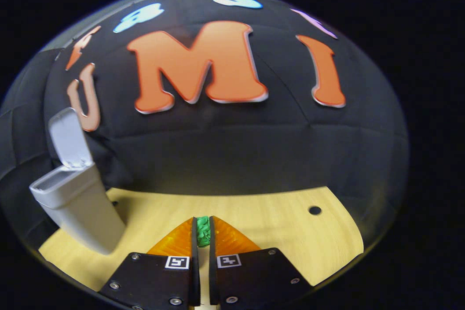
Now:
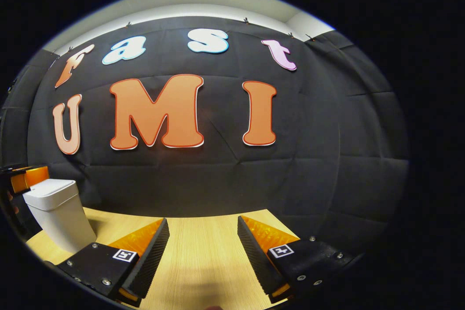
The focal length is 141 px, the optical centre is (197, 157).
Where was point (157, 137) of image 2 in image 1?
[200, 89]
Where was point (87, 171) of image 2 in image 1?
[113, 145]
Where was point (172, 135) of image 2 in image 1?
[222, 86]
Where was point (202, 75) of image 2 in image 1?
[246, 23]
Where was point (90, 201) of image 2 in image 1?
[120, 181]
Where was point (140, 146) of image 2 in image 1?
[177, 104]
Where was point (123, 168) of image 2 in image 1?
[158, 136]
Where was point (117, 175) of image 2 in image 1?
[150, 146]
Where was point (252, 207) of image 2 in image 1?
[314, 184]
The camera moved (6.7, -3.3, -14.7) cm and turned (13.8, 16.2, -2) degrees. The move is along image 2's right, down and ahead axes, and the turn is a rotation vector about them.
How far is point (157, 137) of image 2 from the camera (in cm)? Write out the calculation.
Same point in image 1: (200, 89)
Lens distortion: too large to triangulate
Depth ≈ 52.4 cm
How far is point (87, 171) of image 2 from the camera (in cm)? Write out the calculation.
Same point in image 1: (113, 145)
Lens distortion: too large to triangulate
Depth ≈ 51.9 cm
